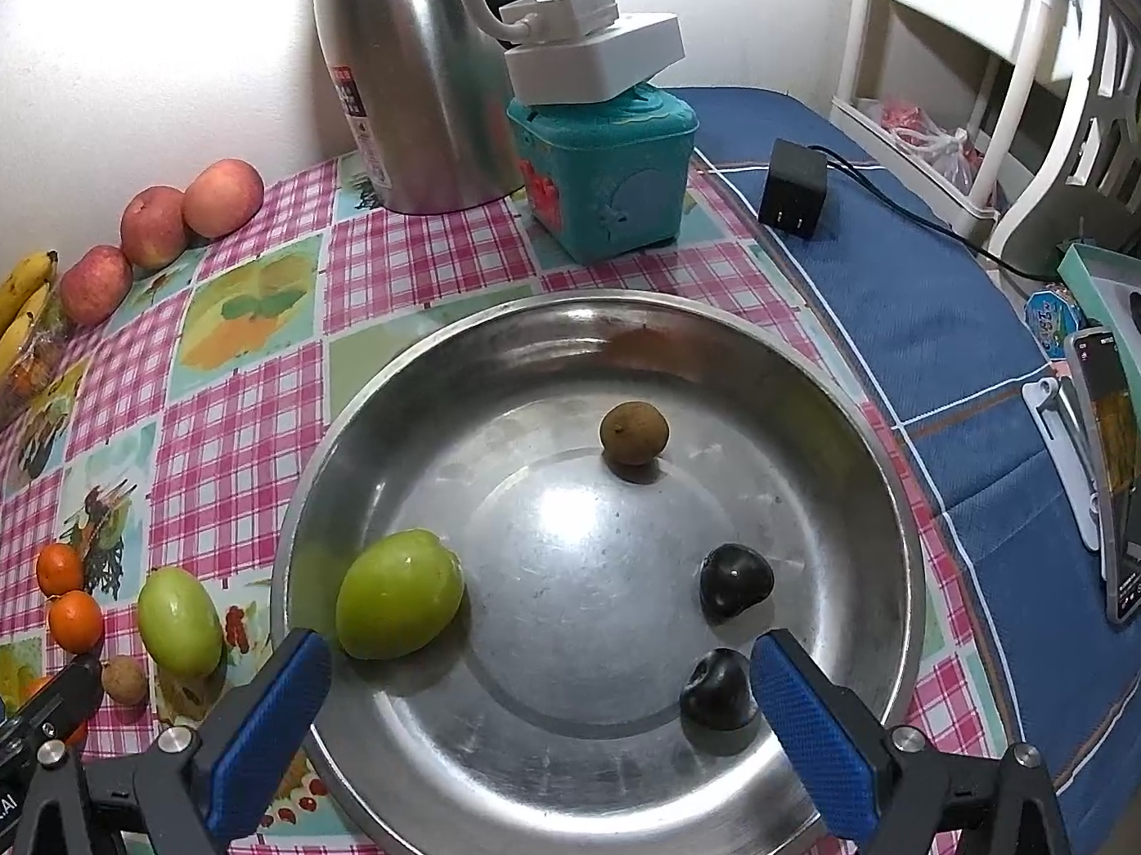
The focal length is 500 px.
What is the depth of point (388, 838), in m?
0.122
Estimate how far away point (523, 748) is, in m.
0.160
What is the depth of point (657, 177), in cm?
20.5
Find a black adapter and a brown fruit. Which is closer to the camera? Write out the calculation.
Black adapter: pixel (795, 181), depth: about 22.0 cm
Brown fruit: pixel (631, 431), depth: about 18.2 cm
Depths: 18.2 < 22.0
Answer: brown fruit
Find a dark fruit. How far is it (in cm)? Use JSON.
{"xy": [718, 693], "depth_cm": 14.2}
